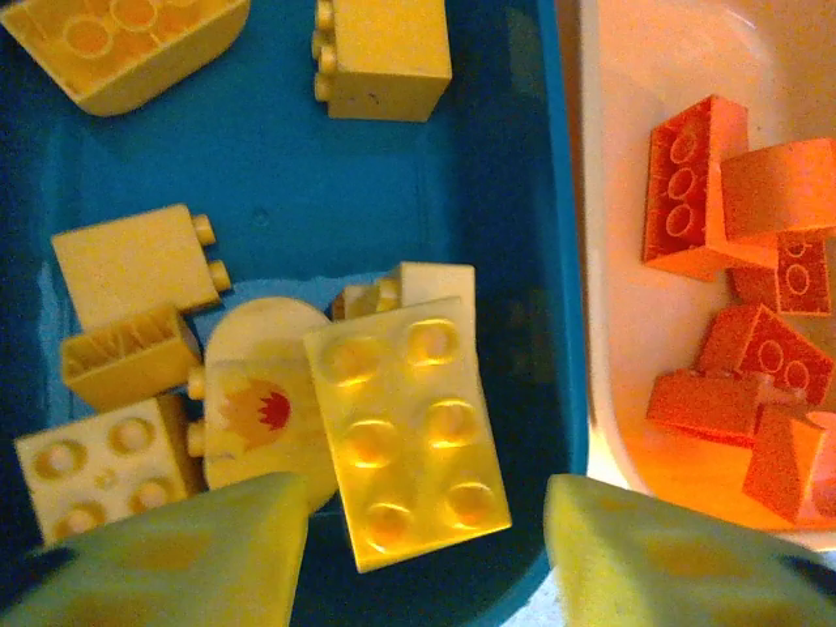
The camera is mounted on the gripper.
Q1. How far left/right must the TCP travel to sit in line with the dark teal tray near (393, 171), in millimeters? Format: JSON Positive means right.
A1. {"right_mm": -13}

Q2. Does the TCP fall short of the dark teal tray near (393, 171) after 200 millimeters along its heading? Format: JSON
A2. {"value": false}

